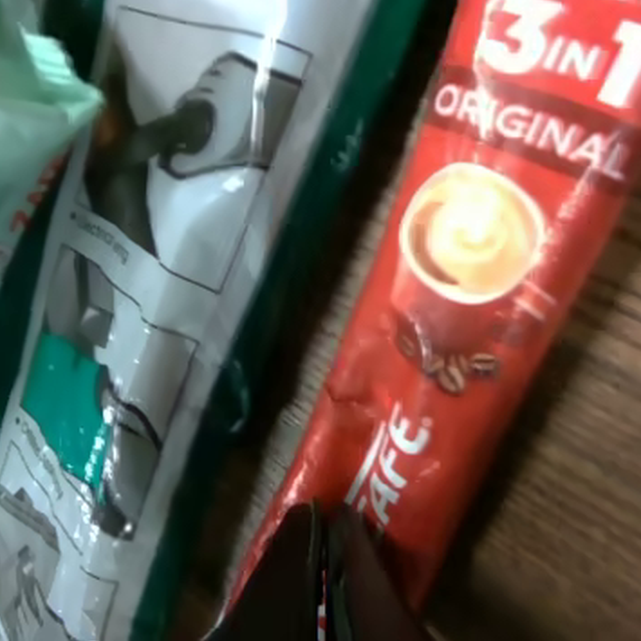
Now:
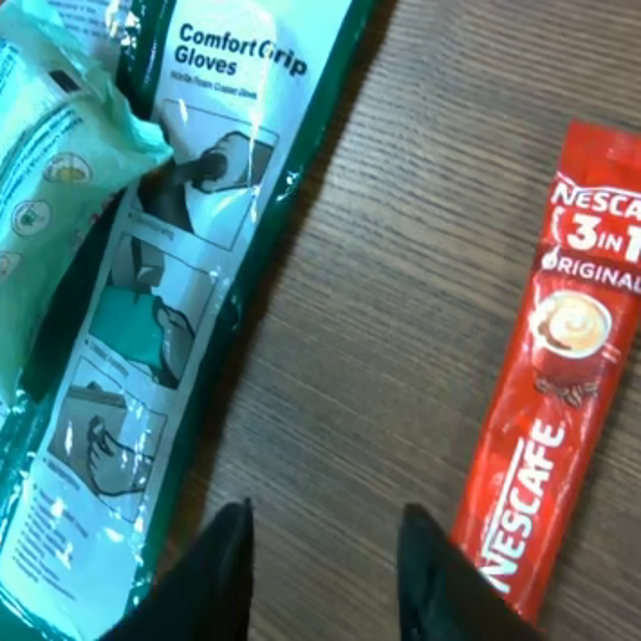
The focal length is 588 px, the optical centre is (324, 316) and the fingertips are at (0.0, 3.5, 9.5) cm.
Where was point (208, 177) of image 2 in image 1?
[182, 148]
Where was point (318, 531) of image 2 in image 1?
out of view
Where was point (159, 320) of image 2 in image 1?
[104, 409]
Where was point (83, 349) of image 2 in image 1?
[14, 431]
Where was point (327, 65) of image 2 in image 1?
out of view
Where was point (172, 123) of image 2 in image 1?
[130, 47]
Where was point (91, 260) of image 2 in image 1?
[22, 288]
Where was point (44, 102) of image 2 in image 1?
out of view
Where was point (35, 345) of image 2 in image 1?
out of view
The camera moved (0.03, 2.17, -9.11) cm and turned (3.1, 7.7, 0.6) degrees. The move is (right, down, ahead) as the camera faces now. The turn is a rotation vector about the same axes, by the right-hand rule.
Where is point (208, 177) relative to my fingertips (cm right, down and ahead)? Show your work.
Match in image 1: (182, 148)
Lens distortion: small
With the camera's turn undone = (182, 148) rotated by (-3.1, -7.7, -0.6) degrees = (96, 178)
Disparity in x = 96 − 208 = -112 px
Pixels from centre = 96 − 324 = -228 px
Depth = (focal length × move right − pixels from centre × move ahead) / disparity = (588 × 0.03 − (-228) × (-9.11)) / (-112) = (17.64 − 2077.08) / (-112) = -2059.44 / (-112) = 18.4 cm
Right of the camera = (x − centre x) × depth / focal length = (208 − 324) × 18.4 / 588 = -3.6 cm
Down from the camera = (y − centre y) × depth / focal length = (177 − 316) × 18.4 / 588 = -4.3 cm
From the fingertips = (right, down, depth) − fingertips = (-3.6, -4.3, 18.4) − (0.0, 3.5, 9.5) = (-3.6, -7.8, 8.9) cm
Between the fingers? no
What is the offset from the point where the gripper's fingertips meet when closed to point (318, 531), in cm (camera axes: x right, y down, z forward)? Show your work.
Match in image 1: out of view, so can't triangulate
Depth ≈ 18.6 cm
Right of the camera = (x − centre x) × depth / focal length = (318 − 324) × 18.6 / 588 = -0.2 cm
Down from the camera = (y − centre y) × depth / focal length = (531 − 316) × 18.6 / 588 = 6.8 cm
From the fingertips = (right, down, depth) − fingertips = (-0.2, 6.8, 18.6) − (0.0, 3.5, 9.5) = (-0.2, 3.3, 9.1) cm
Between the fingers? no
